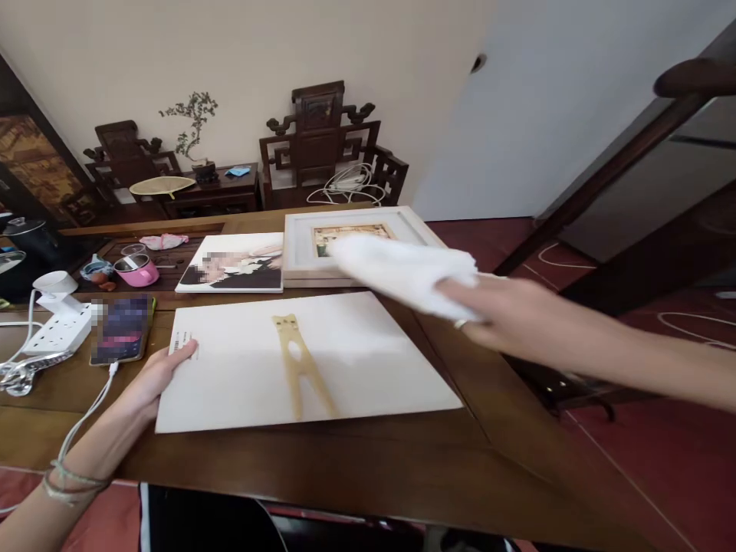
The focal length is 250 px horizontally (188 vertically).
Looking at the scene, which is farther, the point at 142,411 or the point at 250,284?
the point at 250,284

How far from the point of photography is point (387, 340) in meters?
0.347

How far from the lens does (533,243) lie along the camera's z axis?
88.8 cm

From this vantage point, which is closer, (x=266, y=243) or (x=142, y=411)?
(x=142, y=411)

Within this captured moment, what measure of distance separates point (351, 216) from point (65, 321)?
645 mm

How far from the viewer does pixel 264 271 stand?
1.450 feet

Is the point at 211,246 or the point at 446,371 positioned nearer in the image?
the point at 446,371

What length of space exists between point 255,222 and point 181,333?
50.7cm

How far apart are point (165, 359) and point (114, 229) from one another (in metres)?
0.732

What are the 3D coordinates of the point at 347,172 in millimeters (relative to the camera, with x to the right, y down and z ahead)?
(-101, -712, 1407)

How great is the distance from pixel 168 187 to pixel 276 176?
0.645m

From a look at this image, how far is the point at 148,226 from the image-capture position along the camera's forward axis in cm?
59.1

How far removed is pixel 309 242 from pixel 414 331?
258 mm

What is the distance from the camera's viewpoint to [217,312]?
0.307m

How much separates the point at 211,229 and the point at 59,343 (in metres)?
0.507

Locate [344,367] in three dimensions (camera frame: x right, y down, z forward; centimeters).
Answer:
(-2.3, 13.6, 29.5)

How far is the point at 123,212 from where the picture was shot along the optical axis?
1138 millimetres

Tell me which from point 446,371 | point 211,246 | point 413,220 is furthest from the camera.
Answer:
point 413,220

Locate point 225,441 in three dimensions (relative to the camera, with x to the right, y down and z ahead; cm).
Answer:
(-12.4, 21.9, 20.4)

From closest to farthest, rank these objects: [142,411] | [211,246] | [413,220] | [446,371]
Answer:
[142,411] → [446,371] → [211,246] → [413,220]

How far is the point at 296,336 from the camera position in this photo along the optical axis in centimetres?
31.3

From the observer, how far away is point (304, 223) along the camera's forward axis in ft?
1.775

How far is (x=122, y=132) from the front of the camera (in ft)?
2.924
